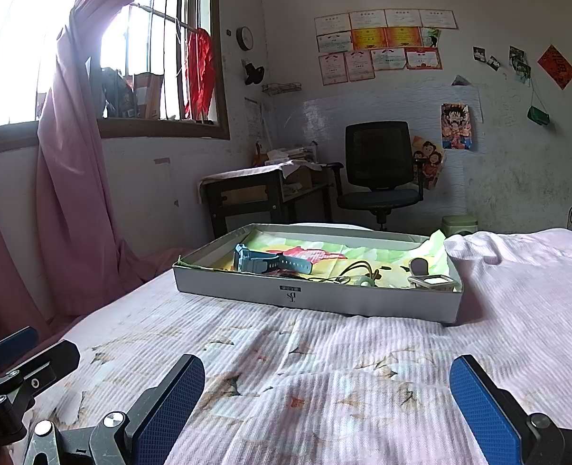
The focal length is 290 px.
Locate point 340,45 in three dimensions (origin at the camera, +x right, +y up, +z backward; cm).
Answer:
(38.1, 156.1, -201.9)

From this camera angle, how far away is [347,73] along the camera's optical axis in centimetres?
206.2

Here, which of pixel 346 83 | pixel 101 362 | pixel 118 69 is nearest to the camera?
pixel 101 362

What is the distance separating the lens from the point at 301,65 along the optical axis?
215.6 centimetres

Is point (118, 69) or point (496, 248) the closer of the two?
point (496, 248)

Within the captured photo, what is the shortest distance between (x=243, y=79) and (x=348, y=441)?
6.825 feet

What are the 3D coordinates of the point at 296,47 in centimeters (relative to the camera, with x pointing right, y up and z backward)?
(3.2, 158.5, -213.1)

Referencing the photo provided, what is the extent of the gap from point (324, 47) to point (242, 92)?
2.887ft

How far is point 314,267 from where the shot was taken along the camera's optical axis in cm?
43.1

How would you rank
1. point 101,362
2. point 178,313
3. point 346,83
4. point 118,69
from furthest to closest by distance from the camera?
point 346,83 > point 118,69 > point 178,313 > point 101,362

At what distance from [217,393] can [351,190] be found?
203.8 cm

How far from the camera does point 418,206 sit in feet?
6.905

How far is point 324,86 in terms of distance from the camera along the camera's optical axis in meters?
2.142

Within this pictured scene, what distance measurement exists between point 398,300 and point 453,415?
5.90 inches

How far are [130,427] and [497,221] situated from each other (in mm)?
2522

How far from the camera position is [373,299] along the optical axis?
11.00 inches

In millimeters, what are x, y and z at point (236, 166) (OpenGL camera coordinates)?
(-295, 386, -1670)

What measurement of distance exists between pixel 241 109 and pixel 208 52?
1.615 feet

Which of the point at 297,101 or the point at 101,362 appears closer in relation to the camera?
the point at 101,362

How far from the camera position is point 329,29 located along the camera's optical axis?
2.010 metres

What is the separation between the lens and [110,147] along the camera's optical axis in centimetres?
84.1

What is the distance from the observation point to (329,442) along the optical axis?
13.1 centimetres

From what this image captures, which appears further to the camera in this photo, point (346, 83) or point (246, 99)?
point (346, 83)
